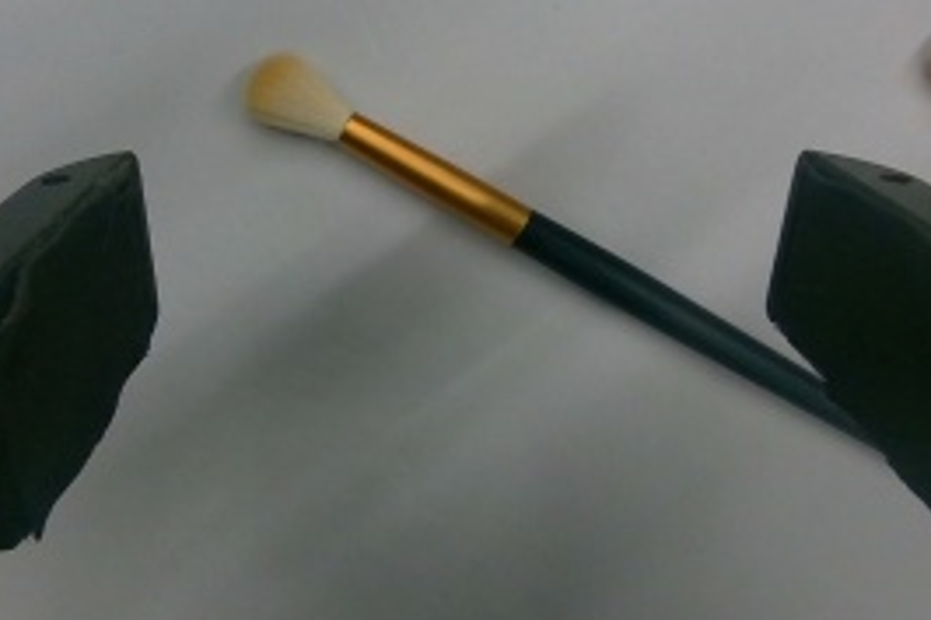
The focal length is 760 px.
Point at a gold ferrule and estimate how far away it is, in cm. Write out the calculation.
Location: (435, 180)
Edge pixels: (349, 126), (521, 228)
Size in pixels = √((521 - 349)² + (228 - 126)²) = 200 px
Physical size ≈ 3.5 cm
Depth = focal length · physical size / size in pixels = 760 · 3.5 / 200 = 13.3 cm
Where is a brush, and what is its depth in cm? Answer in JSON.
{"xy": [295, 103], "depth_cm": 13.1}
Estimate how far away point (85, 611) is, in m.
0.13
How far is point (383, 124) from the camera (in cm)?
14.0
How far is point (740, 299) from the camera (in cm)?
14.4
